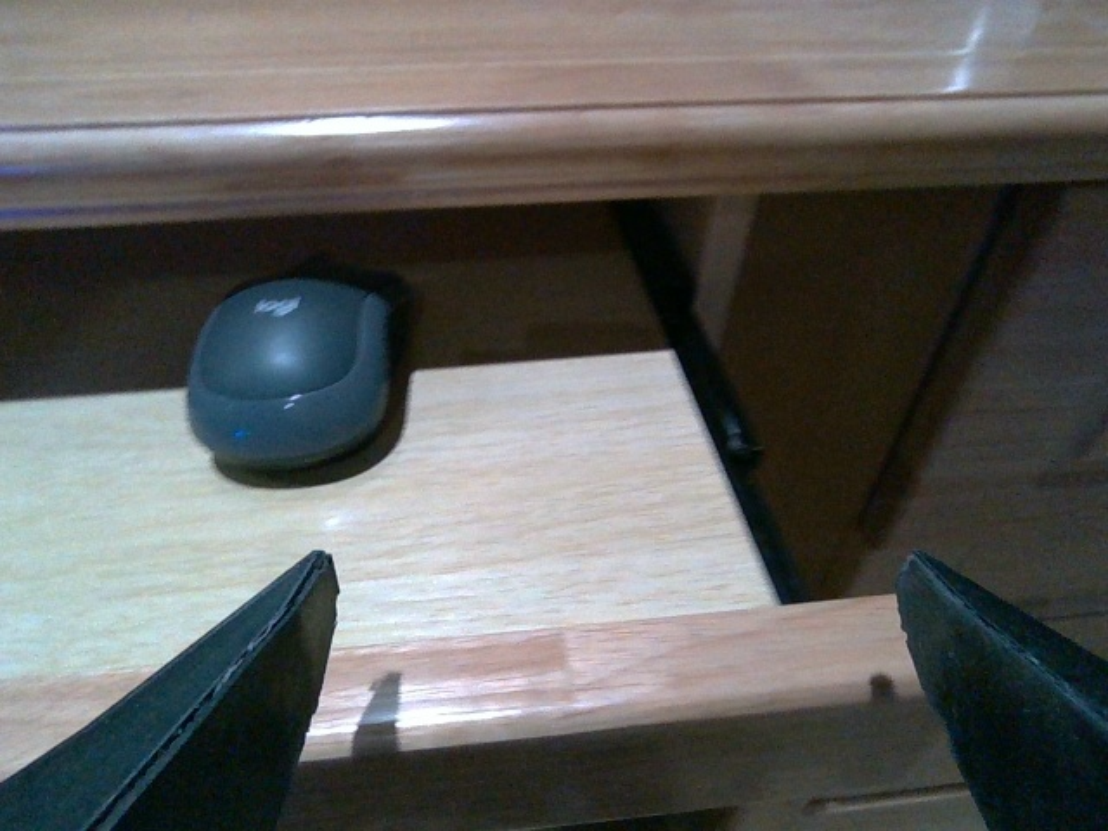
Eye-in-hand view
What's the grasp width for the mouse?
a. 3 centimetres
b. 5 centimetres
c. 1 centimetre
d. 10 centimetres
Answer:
b. 5 centimetres
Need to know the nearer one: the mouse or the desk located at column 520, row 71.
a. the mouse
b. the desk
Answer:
a. the mouse
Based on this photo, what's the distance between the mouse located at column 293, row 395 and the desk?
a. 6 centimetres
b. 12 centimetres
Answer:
b. 12 centimetres
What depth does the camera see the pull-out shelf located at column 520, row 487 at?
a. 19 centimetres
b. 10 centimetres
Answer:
a. 19 centimetres
